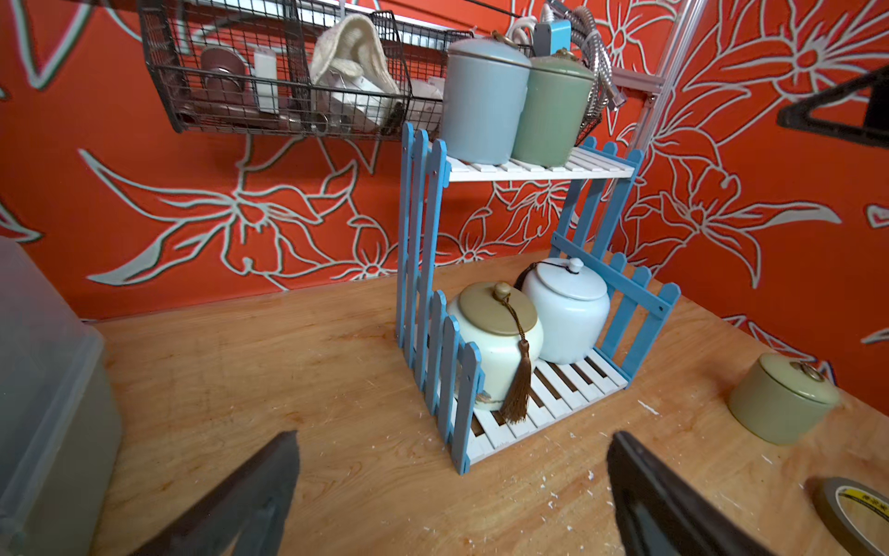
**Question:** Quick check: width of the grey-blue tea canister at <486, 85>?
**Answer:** Just about 2.9 in.

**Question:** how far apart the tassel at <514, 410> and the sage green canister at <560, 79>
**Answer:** I get 12.8 in.

